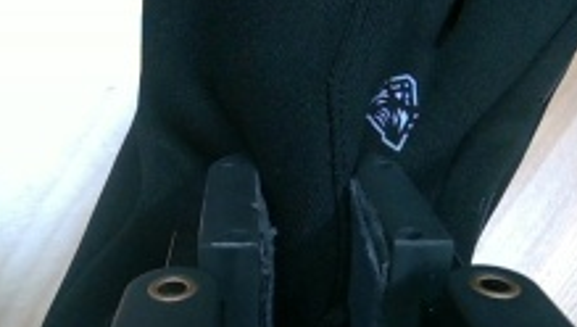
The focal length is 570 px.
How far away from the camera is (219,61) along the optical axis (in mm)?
110

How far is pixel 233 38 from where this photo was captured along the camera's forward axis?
10.9cm

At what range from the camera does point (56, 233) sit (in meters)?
0.226

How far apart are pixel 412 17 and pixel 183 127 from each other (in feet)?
0.163

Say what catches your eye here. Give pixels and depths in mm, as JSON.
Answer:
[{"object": "small white logo", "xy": [391, 114], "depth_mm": 113}]

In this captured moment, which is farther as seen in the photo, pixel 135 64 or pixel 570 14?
pixel 135 64

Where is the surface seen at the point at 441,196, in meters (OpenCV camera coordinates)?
(0.032, 0.007, 0.121)

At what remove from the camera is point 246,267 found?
8.0 centimetres

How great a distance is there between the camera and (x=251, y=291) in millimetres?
80

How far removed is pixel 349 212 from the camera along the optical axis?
10.2cm

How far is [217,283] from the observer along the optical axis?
76 mm

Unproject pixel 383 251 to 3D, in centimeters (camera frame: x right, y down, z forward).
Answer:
(1.4, 1.3, 8.4)

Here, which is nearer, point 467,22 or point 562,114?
point 467,22

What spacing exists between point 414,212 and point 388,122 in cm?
2.8

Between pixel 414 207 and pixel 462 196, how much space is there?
1.35 inches

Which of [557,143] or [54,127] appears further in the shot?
[557,143]

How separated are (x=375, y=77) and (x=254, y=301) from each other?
5.1cm

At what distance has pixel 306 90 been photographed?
10.6 centimetres
